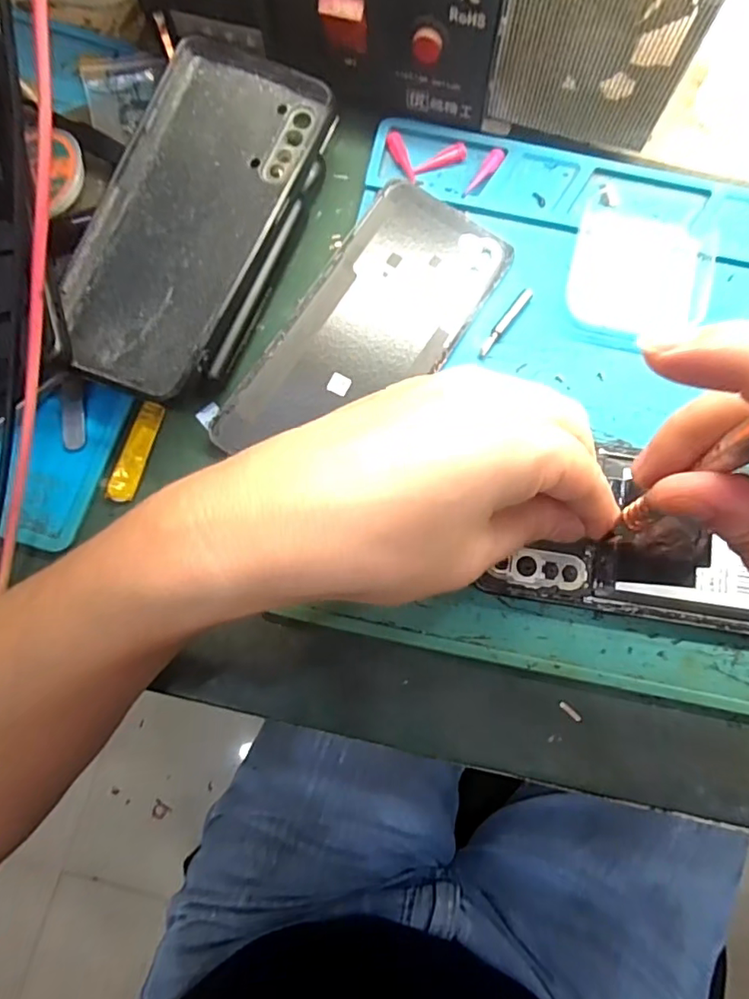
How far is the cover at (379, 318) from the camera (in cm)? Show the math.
Edges: (421, 188), (225, 454)
Real size across the view: about 15.2 cm
Size in the image = sqrt((421 - 225)^2 + (454 - 188)^2) = 330 px
Focal length: about 540 px
Depth = focal length * real size / size in the image = 540 * 15.2 / 330 = 24.9 cm
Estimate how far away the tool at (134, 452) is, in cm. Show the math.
Edges: (153, 402), (115, 503)
Real size across the view: about 4.7 cm
Size in the image = sqrt((153 - 115)^2 + (503 - 402)^2) = 108 px
Depth = focal length * real size / size in the image = 540 * 4.7 / 108 = 23.5 cm
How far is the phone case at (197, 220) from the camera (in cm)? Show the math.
Edges: (266, 58), (116, 385)
Real size across the view: about 15.9 cm
Size in the image = sqrt((266 - 116)^2 + (385 - 58)^2) = 360 px
Depth = focal length * real size / size in the image = 540 * 15.9 / 360 = 23.9 cm
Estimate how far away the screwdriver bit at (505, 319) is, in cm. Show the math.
Edges: (531, 289), (478, 357)
Real size across the view: about 4.0 cm
Size in the image = sqrt((531 - 478)^2 + (357 - 289)^2) = 86 px
Depth = focal length * real size / size in the image = 540 * 4.0 / 86 = 25.1 cm
